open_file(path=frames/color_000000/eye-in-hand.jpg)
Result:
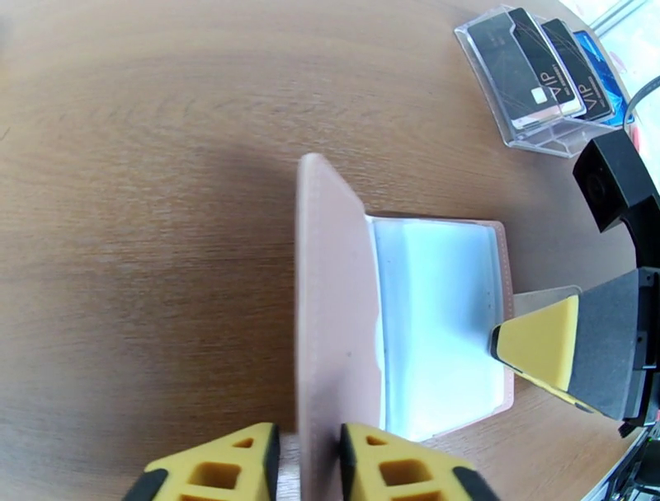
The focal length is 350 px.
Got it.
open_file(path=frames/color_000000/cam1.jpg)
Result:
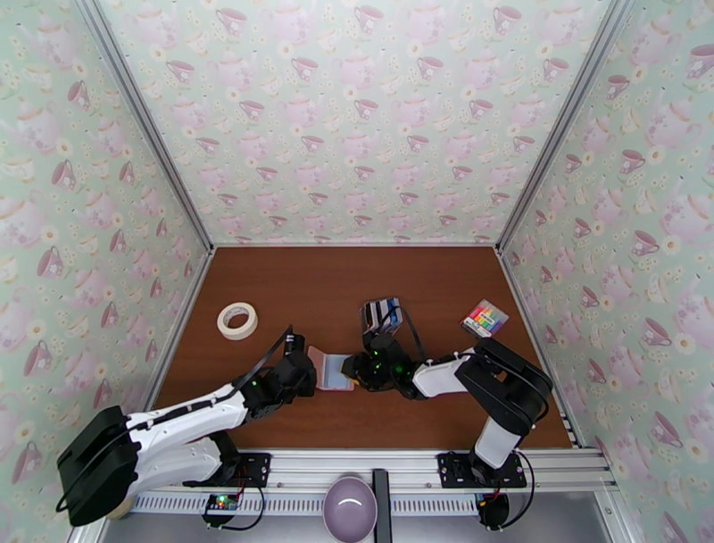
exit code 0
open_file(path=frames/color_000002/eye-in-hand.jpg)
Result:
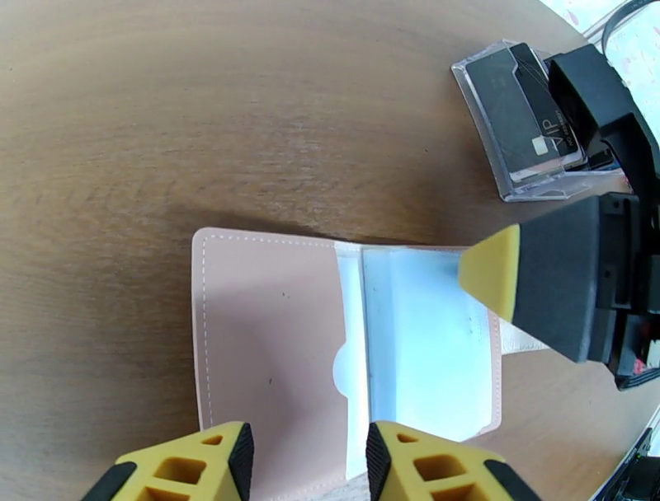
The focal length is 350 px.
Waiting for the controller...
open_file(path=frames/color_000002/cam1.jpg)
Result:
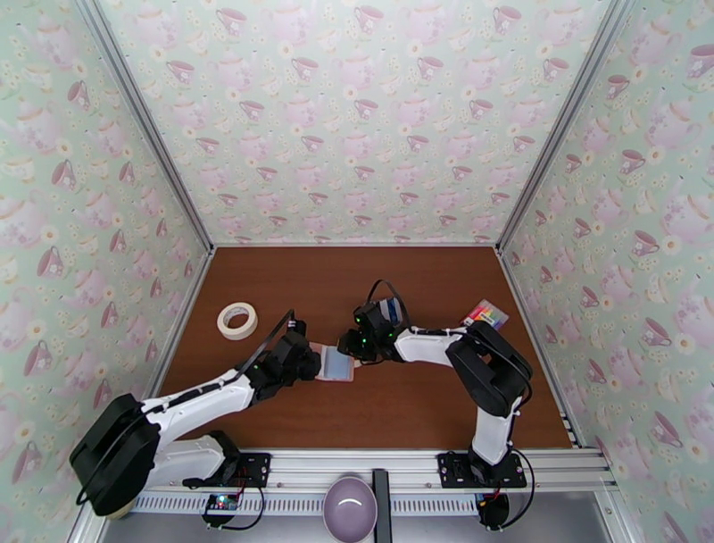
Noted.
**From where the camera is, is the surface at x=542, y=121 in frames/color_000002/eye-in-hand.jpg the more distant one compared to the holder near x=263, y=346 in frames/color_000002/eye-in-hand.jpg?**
Yes

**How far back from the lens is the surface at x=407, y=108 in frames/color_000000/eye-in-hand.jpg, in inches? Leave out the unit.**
6.6

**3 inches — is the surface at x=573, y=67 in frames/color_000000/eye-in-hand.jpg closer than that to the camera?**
No

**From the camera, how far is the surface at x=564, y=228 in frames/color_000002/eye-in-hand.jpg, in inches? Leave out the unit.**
3.7

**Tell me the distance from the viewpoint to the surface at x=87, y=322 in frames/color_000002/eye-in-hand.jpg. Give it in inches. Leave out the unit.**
4.5

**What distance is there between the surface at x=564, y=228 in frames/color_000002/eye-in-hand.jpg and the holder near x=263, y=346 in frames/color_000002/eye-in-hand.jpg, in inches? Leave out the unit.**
4.7

